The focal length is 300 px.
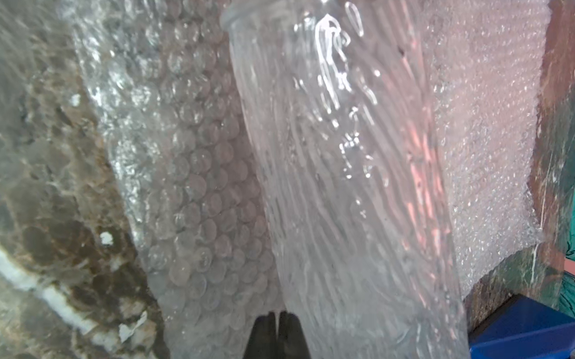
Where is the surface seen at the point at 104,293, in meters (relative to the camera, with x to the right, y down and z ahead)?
(-0.072, 0.041, 0.116)

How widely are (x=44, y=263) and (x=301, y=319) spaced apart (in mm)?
91

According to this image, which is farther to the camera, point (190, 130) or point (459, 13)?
point (459, 13)

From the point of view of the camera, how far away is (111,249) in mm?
114

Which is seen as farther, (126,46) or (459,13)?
(459,13)

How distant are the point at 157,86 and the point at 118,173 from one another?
0.113 feet

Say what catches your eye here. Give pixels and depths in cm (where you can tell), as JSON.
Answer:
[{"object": "clear glass vase", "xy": [349, 164]}, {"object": "bubble wrap", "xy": [183, 146], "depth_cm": 12.2}]

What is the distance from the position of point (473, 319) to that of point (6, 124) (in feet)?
1.403

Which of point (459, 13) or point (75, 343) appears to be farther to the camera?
point (459, 13)

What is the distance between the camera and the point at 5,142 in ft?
0.293

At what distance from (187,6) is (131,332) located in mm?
127

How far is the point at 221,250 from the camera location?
143mm

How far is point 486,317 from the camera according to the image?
0.375m

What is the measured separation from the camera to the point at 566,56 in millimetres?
389

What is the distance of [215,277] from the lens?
0.472ft

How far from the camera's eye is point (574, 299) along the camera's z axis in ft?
1.908

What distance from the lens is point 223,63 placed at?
0.126 m

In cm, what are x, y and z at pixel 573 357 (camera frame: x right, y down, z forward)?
(28.4, 16.4, 32.1)
